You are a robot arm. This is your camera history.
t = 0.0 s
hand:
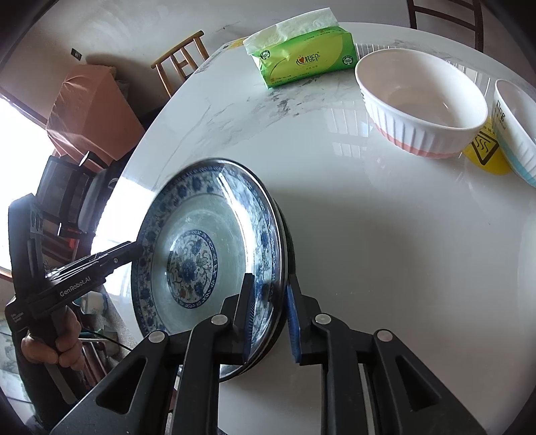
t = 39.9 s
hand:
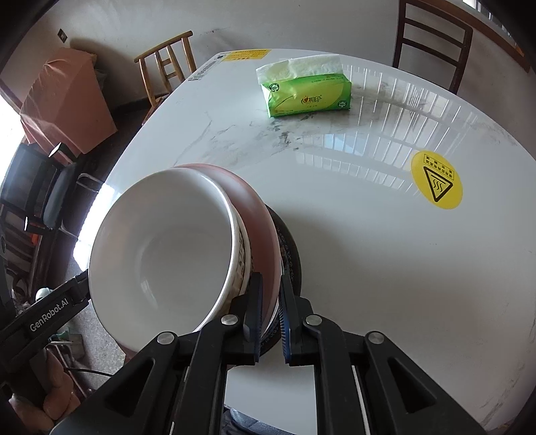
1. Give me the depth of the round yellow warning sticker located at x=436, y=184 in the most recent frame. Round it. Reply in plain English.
Somewhere near 21 cm.
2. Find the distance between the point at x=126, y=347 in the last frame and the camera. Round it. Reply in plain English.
9 cm from the camera.
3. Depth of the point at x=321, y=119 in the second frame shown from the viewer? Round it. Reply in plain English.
Roughly 28 cm.
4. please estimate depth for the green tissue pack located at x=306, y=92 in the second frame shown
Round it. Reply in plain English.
I'd estimate 25 cm.
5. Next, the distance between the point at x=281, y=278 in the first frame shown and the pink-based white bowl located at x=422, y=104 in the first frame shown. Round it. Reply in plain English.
About 21 cm.
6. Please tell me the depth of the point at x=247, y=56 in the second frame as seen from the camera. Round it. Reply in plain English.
41 cm, roughly.
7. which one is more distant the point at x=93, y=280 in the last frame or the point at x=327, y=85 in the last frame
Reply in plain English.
The point at x=327, y=85 in the last frame is more distant.
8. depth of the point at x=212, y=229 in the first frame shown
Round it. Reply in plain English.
Estimated at 17 cm.
